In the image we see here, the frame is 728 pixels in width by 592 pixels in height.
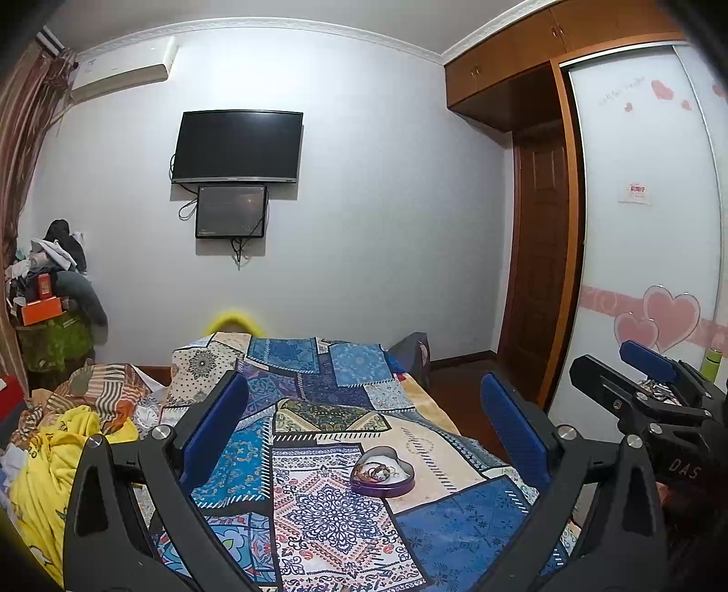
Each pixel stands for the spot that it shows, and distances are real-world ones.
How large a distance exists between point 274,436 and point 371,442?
0.189 m

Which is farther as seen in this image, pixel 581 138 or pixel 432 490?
pixel 581 138

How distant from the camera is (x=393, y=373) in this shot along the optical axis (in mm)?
944

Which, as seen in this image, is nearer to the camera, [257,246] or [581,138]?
[581,138]

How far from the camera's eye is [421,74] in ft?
5.242

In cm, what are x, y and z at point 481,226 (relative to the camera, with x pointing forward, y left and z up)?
(202.6, -91.6, 52.8)

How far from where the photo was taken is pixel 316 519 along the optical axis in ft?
0.979

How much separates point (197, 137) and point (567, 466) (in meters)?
1.733

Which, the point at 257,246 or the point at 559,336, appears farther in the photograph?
the point at 257,246

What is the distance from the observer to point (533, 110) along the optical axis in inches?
54.91

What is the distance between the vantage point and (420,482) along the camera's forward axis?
0.373 m

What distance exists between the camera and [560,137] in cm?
144.4

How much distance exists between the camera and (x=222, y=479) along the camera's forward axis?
0.337 m

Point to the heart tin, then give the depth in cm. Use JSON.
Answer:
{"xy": [383, 476], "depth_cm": 37.3}

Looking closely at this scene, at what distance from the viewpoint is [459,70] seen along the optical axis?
4.908ft

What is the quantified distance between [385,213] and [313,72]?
1.082m

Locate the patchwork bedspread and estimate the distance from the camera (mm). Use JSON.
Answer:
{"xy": [319, 524], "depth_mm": 288}

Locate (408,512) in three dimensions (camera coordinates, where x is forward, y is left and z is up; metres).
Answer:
(0.310, -0.063, -0.315)

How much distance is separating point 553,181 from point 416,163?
105.2cm
